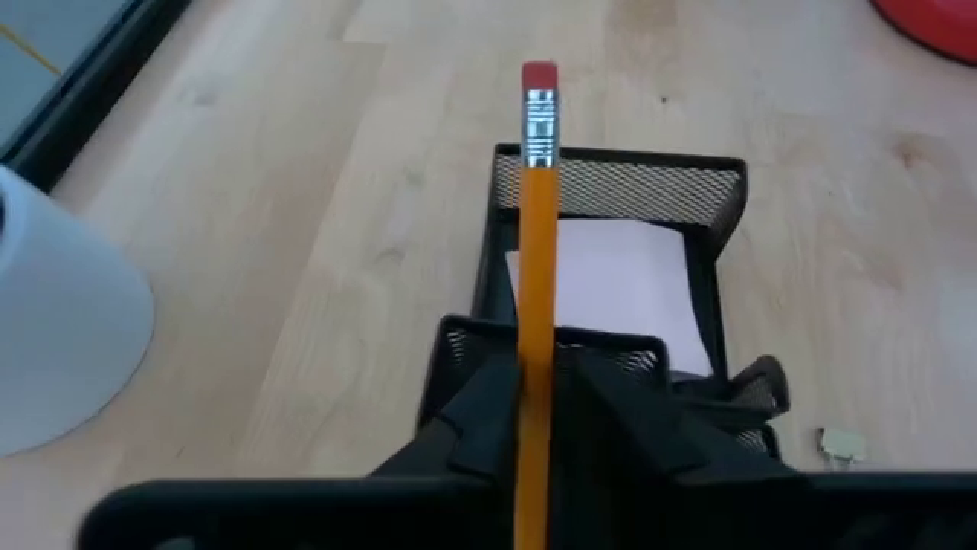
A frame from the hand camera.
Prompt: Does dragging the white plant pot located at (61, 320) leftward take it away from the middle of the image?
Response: yes

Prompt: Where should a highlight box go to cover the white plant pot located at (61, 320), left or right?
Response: left

